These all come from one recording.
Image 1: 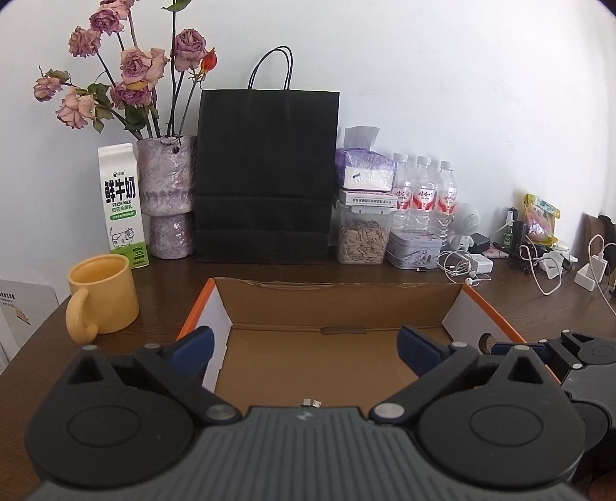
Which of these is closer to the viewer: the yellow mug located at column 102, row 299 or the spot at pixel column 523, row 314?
yellow mug located at column 102, row 299
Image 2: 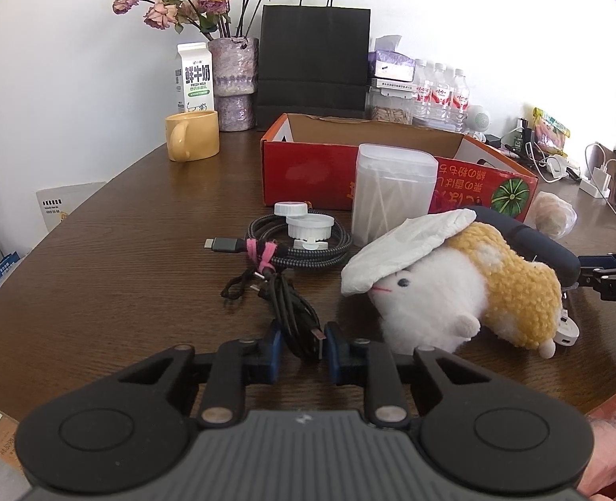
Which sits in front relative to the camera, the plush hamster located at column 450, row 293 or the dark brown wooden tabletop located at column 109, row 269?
plush hamster
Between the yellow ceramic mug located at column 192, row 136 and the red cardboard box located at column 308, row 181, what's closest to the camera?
red cardboard box
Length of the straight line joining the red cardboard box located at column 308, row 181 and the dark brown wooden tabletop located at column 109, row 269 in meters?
0.207
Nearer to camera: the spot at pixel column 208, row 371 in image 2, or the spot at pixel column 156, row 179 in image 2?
spot at pixel column 208, row 371 in image 2
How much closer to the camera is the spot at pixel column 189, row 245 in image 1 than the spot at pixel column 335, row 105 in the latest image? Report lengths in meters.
0.090
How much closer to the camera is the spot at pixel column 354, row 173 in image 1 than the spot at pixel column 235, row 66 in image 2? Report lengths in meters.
0.092
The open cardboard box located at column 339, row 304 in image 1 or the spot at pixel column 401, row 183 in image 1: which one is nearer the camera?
open cardboard box located at column 339, row 304 in image 1
